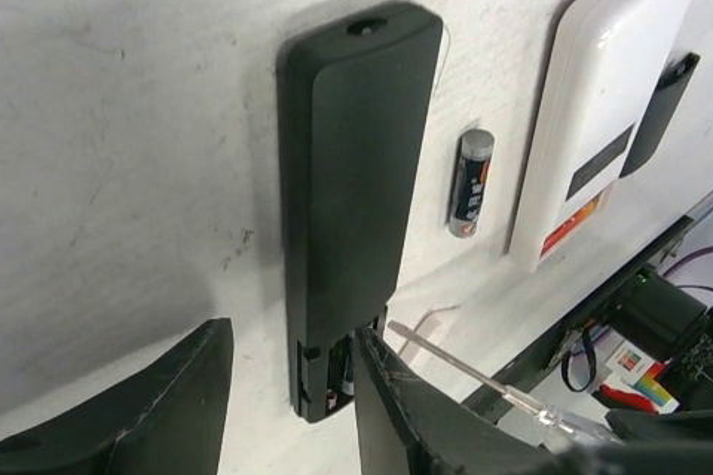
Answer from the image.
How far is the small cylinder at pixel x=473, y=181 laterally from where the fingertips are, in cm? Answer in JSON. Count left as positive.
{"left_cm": -5.6}
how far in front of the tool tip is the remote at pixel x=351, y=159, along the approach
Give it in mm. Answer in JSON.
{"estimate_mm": 21}
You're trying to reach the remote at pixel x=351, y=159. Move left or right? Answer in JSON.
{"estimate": "right"}
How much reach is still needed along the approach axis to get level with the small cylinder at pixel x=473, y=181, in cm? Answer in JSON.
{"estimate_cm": 6.0}
